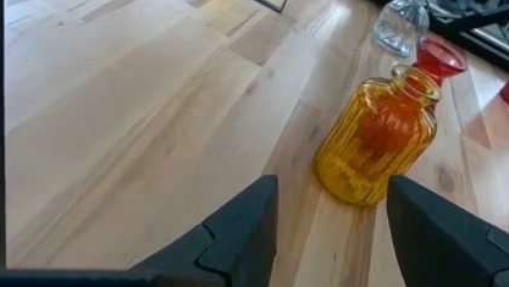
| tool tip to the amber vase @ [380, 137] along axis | 136 millimetres. |
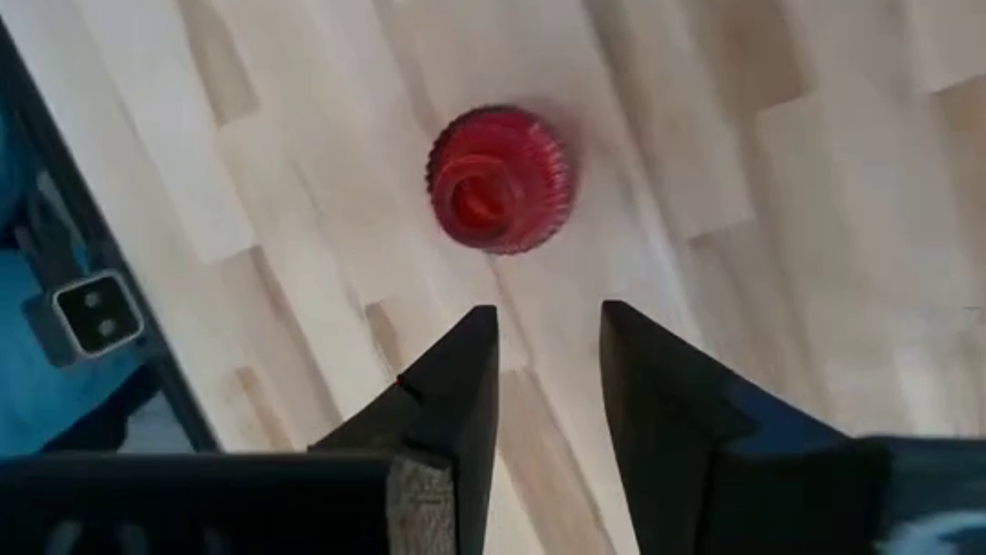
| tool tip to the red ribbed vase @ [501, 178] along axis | 96 millimetres. |
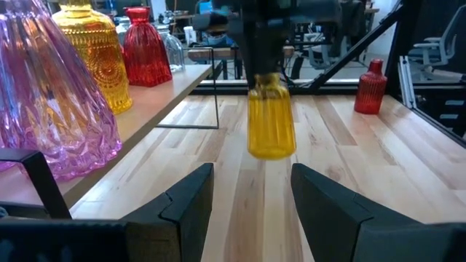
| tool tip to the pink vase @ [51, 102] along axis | 44 millimetres. |
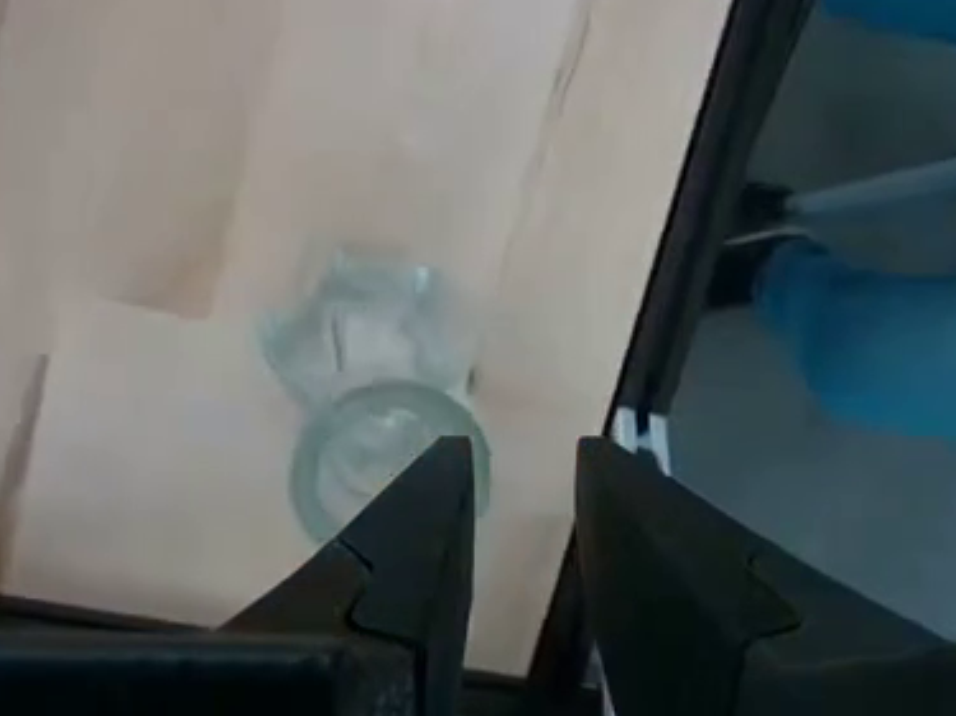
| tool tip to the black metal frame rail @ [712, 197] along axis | 192 millimetres. |
